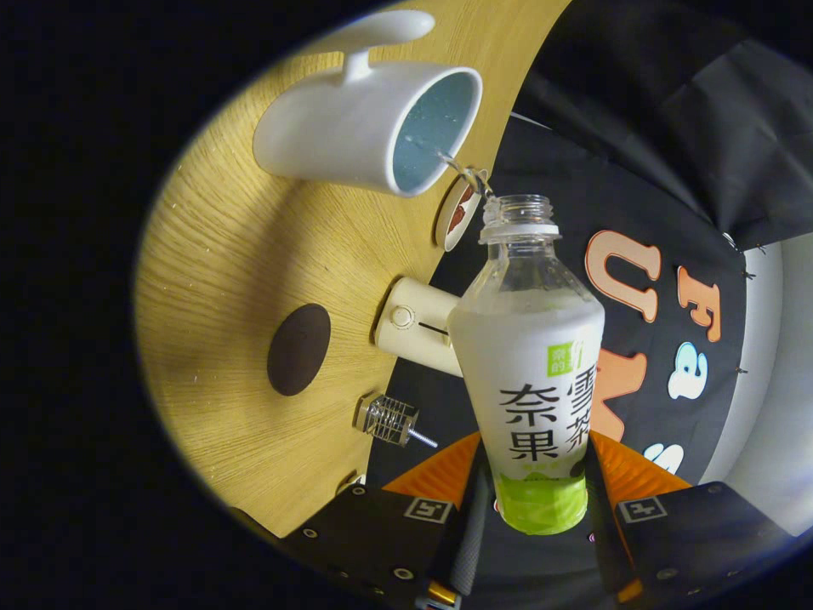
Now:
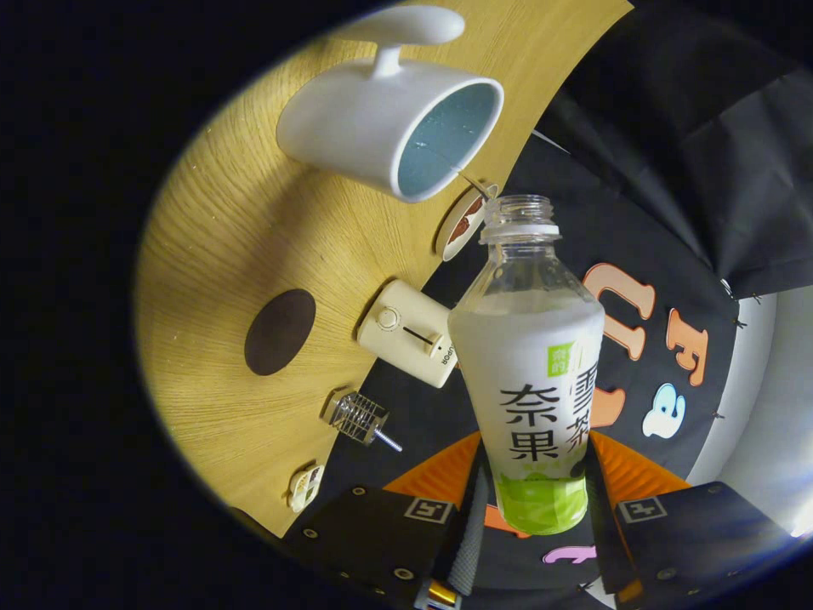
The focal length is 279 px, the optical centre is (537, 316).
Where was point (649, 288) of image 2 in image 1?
[653, 249]
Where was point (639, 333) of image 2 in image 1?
[650, 294]
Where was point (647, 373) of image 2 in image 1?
[665, 334]
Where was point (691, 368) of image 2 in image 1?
[708, 324]
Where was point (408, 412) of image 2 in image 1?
[441, 404]
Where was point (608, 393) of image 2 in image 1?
[629, 359]
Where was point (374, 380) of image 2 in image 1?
[400, 379]
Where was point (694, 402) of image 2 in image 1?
[715, 359]
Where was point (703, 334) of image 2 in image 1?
[714, 289]
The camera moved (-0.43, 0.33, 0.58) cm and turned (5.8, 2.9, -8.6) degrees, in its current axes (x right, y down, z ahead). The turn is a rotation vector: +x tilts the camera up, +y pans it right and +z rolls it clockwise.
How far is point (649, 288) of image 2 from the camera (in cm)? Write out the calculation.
Same point in image 1: (653, 249)
Lens distortion: too large to triangulate
Depth by eye ≈ 88.2 cm
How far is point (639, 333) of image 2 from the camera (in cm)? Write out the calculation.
Same point in image 1: (650, 294)
Lens distortion: small
With the camera's turn undone = (650, 294) rotated by (-5.8, -2.9, 8.6) degrees = (634, 338)
Parallax in x = 634 − 639 = -5 px, too small to triangulate
Depth by eye ≈ 82.8 cm
